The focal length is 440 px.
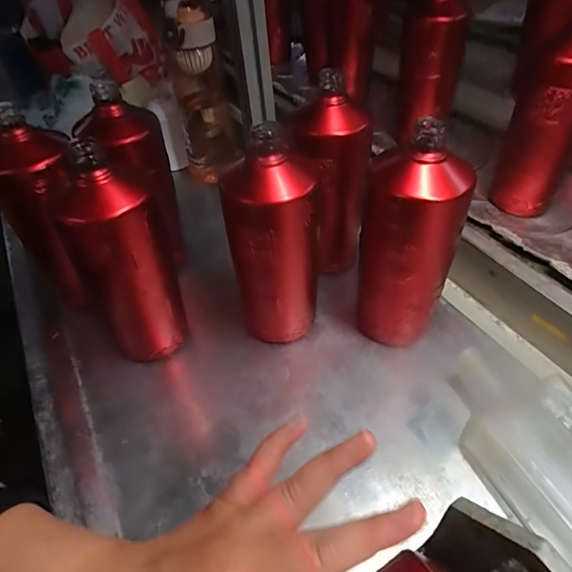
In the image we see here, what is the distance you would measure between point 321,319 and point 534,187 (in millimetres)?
301

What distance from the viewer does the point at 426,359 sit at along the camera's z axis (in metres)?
0.424

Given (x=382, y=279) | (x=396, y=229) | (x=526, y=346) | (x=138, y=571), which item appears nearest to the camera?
(x=138, y=571)

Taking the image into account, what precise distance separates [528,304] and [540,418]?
169 mm

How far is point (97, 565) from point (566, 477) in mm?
300

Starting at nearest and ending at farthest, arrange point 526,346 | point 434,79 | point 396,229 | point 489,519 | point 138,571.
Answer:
1. point 138,571
2. point 489,519
3. point 396,229
4. point 526,346
5. point 434,79

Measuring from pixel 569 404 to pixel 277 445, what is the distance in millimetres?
248

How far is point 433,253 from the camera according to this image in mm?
361

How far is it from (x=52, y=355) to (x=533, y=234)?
55.6cm

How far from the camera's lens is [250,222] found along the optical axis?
0.333 metres

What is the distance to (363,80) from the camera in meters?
0.852

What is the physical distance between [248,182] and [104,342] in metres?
0.248

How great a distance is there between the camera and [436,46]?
588 millimetres

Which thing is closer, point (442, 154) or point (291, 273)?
point (442, 154)

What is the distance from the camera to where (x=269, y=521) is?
210 millimetres

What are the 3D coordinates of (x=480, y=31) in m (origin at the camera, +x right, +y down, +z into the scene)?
(0.384, -0.502, 0.864)

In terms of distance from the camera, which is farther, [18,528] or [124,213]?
[124,213]

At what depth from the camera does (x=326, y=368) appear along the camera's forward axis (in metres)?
0.425

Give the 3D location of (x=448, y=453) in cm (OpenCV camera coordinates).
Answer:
(14.2, 14.6, 38.2)

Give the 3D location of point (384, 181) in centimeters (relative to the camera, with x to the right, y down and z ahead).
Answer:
(8.0, -8.5, 35.6)

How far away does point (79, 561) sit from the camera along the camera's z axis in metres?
0.216

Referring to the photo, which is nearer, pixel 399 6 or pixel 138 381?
pixel 138 381

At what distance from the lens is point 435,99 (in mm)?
634
